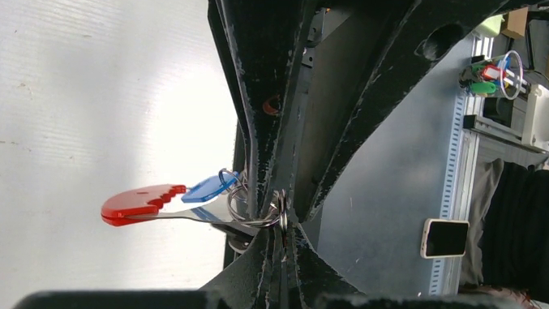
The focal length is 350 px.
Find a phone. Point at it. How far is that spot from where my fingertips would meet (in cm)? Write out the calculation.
Where the fingertips would meet: at (284, 229), depth ~ 14.9 cm
Phone: at (444, 233), depth ~ 73.2 cm
Ahead = object depth - fingertip depth = 73.2 - 14.9 = 58.3 cm
Right of the fingertips ~ 32.8 cm
Down from the fingertips ~ 8.1 cm
Straight-line distance = sqrt(ahead**2 + right**2 + down**2) = sqrt(58.3**2 + 32.8**2 + 8.1**2) = 67.4 cm
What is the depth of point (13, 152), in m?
0.307
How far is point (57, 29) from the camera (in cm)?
31.7
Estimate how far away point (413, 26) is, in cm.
7.4
